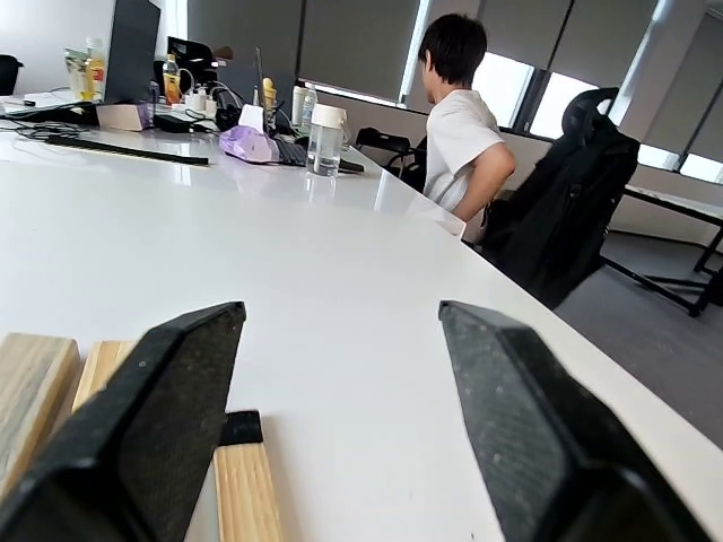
So how far away from us is the point at (64, 375) in this picture in cm? Digits only.
16.9
Camera-to-point at (68, 149) range in cm? Digits only.
55.1
Distance of the point at (232, 146) from the lens in cm? Digits only.
75.0
whats closer to the camera the point at (71, 410) or the point at (563, 368)
point at (563, 368)
Depth estimate for the point at (235, 155), please. I need it in cm. Digits only.
75.2
Please tell me the depth of the point at (363, 479) as seen from the camera. I need it in cm. Digits only.
17.0
